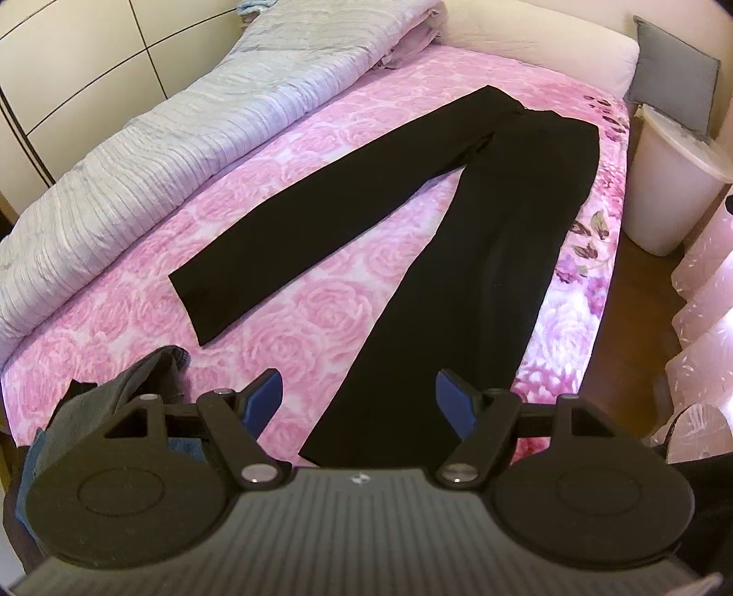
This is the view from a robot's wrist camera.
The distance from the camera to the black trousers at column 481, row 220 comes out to 0.563m.
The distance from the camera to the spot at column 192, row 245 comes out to 0.629m.
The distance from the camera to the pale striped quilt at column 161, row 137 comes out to 0.761m.
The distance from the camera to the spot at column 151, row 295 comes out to 0.572m.
